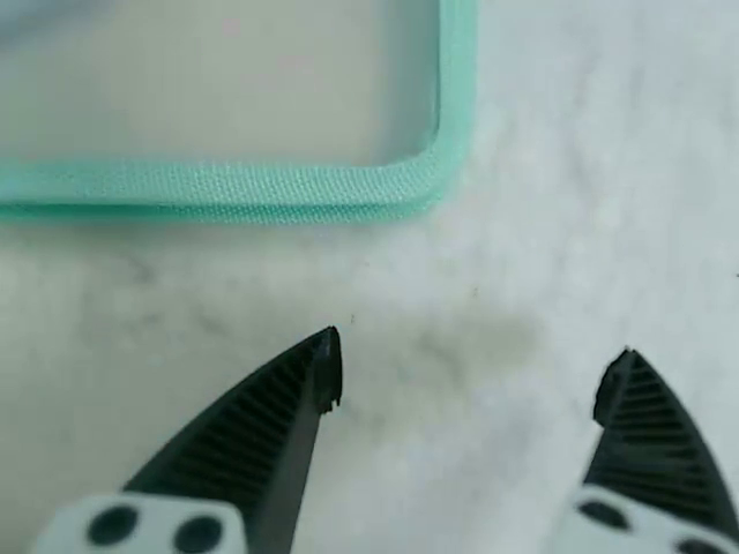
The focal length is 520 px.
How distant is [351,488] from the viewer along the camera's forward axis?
0.436 feet

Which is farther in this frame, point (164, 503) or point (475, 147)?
point (475, 147)

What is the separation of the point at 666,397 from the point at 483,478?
0.163 ft

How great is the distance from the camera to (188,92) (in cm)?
15.1

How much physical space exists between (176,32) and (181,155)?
0.038m

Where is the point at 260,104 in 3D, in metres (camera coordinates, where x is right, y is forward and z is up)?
(-0.035, 0.150, 0.050)

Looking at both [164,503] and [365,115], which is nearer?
[164,503]

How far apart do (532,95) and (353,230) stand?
6.4 centimetres

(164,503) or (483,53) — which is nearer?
(164,503)

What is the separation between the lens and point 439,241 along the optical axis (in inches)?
5.61

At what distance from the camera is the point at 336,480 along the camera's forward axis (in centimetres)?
13.3

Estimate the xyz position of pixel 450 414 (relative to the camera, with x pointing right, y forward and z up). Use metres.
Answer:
(0.018, 0.135, -0.036)

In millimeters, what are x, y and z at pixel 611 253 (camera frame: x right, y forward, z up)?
(62, 141, 6)

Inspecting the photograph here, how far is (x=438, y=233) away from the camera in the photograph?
0.143 m

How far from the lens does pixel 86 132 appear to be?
0.150 metres

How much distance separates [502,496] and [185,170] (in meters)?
0.117

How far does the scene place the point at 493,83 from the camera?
0.148 m

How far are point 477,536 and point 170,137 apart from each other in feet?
0.444

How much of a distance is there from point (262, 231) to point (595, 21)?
114 millimetres

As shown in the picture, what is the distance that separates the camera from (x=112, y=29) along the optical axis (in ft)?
0.508

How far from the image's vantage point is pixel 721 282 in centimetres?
13.9
